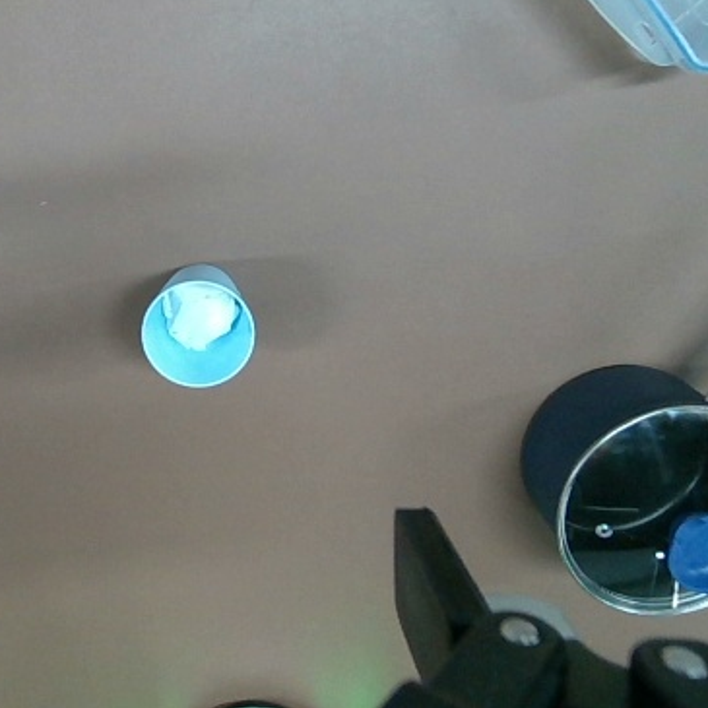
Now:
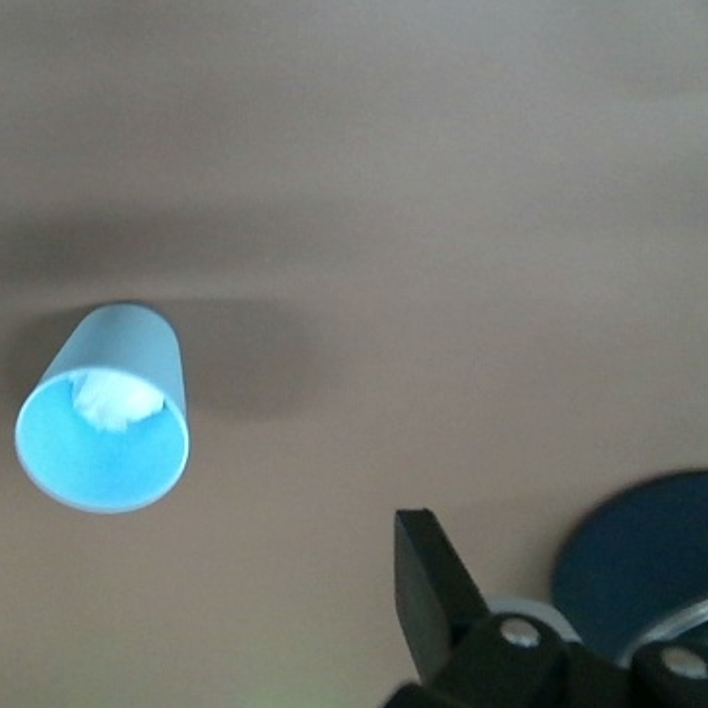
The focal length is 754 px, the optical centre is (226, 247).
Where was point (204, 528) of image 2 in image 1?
[260, 442]
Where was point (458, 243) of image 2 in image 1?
[419, 207]
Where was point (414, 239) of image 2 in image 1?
[389, 206]
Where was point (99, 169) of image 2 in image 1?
[180, 172]
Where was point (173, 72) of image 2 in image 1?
[226, 106]
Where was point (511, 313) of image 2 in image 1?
[460, 254]
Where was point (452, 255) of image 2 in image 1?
[416, 215]
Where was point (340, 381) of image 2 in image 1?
[349, 314]
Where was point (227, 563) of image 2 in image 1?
[279, 472]
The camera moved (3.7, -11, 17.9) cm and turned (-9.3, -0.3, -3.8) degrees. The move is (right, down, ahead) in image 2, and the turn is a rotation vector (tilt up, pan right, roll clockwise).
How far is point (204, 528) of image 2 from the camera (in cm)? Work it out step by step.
In image 1: (260, 442)
Lens distortion: small
Without the rotation = (260, 442) rotated by (9.3, 0.3, 3.8) degrees = (254, 318)
Shift in y = 318 - 528 = -210 px
Pixels from centre = 318 - 247 = 71 px
Depth = (focal length · move down - pixels from centre · move ahead) / shift = (754 · (-11) - 71 · 17.9) / (-210) = (-8294 - 1270.9) / (-210) = -9564.9 / (-210) = 45.5 cm
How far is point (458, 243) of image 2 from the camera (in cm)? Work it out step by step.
In image 1: (419, 207)
Lens distortion: small
Without the rotation = (419, 207) rotated by (9.3, 0.3, 3.8) degrees = (434, 96)
Shift in y = 96 - 243 = -147 px
Pixels from centre = 96 - 247 = -151 px
Depth = (focal length · move down - pixels from centre · move ahead) / shift = (754 · (-11) - (-151) · 17.9) / (-147) = (-8294 - (-2702.9)) / (-147) = -5591.1 / (-147) = 38.0 cm
